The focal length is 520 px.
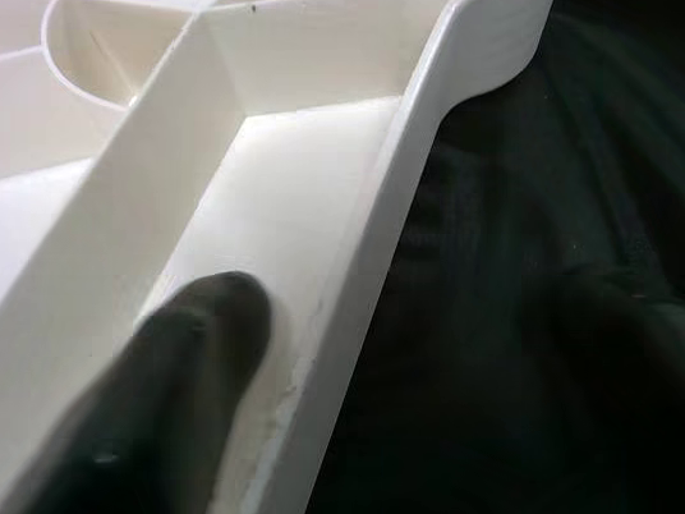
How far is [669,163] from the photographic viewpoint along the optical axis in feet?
0.362

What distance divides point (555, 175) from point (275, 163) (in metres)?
0.072

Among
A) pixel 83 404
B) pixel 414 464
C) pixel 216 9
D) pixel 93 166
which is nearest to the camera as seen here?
pixel 83 404

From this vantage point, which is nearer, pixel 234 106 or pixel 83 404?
pixel 83 404

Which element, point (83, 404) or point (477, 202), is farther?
point (477, 202)

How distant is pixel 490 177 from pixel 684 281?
0.050m

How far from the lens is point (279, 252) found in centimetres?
12.3

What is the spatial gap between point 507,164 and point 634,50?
44mm

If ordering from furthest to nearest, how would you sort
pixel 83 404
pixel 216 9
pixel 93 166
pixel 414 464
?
pixel 216 9, pixel 93 166, pixel 414 464, pixel 83 404

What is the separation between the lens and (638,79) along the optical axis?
126mm

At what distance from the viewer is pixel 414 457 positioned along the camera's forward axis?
8.6 cm

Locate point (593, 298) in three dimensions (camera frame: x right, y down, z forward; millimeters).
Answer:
(39, 6, 78)

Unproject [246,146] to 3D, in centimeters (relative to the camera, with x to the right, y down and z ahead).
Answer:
(-2.7, -3.2, 14.9)

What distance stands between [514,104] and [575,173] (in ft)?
0.120

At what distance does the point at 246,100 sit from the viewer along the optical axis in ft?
0.497

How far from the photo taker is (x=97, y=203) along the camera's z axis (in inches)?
4.37

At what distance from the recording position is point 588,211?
0.111 m

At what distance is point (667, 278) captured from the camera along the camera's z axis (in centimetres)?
11.4

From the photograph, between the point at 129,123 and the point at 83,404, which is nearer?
the point at 83,404

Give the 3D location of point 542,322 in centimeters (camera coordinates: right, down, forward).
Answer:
(3.8, 1.2, 9.5)

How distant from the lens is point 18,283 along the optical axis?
0.316 feet

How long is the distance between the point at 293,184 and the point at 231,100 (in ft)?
0.114
